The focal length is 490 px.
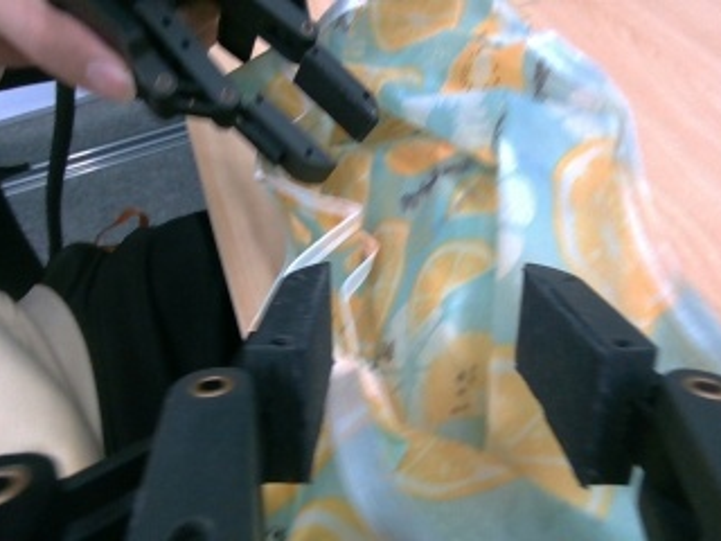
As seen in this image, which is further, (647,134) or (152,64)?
(647,134)

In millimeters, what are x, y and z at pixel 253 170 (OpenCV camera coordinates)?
(-70, -66, 326)

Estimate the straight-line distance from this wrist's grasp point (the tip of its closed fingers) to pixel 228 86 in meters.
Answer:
0.117

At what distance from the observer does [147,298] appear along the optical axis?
1.144 ft

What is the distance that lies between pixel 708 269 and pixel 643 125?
12.2 cm

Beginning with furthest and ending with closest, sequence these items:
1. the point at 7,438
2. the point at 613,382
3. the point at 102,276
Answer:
1. the point at 102,276
2. the point at 7,438
3. the point at 613,382

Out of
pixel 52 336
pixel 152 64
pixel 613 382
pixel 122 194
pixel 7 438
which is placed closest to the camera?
pixel 613 382

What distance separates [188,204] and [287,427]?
1.215 meters

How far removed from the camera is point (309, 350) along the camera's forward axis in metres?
0.077

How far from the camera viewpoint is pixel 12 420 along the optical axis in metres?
0.237

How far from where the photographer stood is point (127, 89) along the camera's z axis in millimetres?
173

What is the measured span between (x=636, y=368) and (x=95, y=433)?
12.08 inches

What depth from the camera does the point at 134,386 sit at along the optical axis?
31.1cm

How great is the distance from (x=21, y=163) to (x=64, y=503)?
1.563 meters

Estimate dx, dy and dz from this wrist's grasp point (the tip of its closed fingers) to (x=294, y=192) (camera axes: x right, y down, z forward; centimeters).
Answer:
(-4.3, -4.0, 10.5)

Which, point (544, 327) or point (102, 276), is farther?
point (102, 276)

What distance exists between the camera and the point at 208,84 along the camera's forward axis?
0.579ft

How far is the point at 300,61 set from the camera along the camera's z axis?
0.668 feet

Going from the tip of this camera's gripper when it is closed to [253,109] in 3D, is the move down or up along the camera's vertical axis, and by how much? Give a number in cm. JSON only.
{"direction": "up", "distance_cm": 6.6}

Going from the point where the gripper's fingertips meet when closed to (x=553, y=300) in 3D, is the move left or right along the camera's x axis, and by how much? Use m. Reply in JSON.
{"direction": "right", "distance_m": 0.019}

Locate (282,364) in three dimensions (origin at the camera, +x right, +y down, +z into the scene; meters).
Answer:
(-0.011, 0.014, 0.073)

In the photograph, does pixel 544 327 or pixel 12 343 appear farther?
pixel 12 343

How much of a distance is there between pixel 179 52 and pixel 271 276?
0.129 m

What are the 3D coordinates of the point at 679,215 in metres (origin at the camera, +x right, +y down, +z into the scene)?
(0.188, -0.033, 0.277)

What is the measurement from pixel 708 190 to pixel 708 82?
0.388 ft

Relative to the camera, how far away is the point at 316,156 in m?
0.188

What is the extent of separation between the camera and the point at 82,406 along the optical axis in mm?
305
